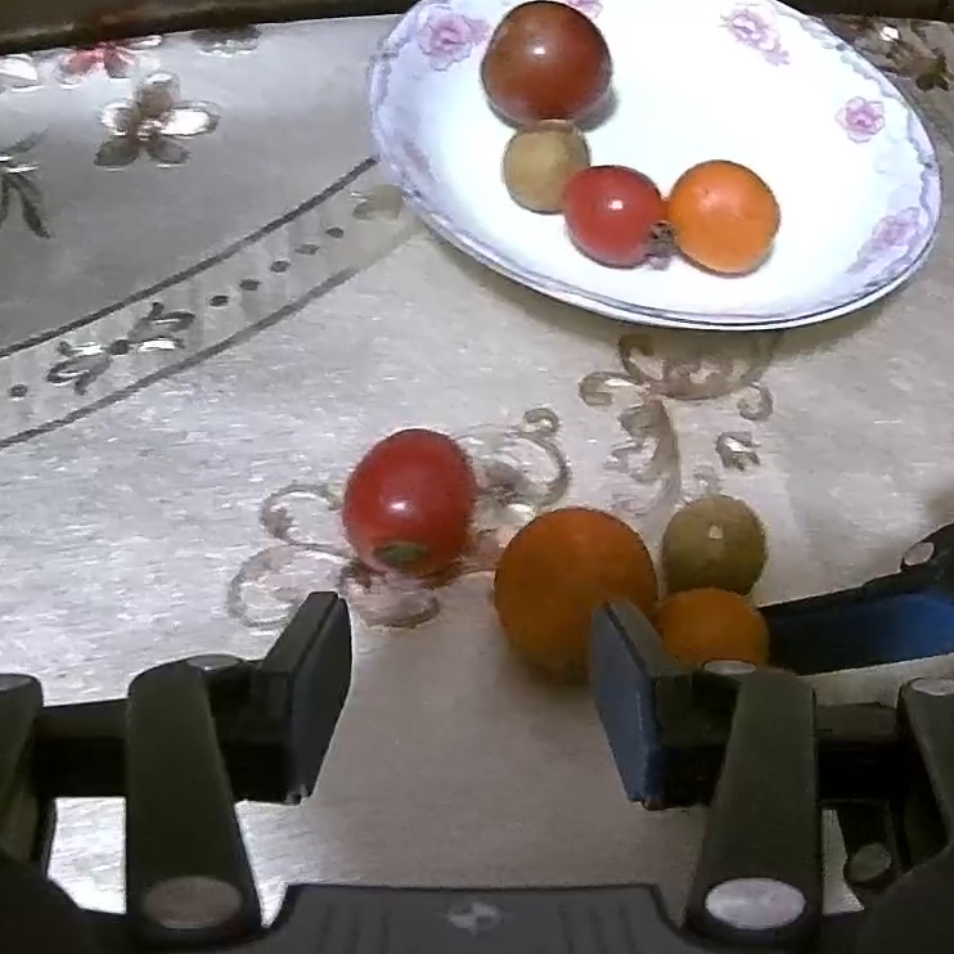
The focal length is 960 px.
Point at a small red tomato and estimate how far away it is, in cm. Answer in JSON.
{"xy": [409, 499], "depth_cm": 20.2}
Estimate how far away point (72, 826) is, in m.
0.172
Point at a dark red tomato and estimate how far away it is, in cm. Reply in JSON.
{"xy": [544, 58], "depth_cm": 28.0}
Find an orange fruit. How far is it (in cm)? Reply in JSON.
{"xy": [566, 562], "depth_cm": 18.9}
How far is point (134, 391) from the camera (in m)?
0.241
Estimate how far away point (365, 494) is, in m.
0.203
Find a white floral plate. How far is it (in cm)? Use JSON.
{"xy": [716, 70], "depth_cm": 32.8}
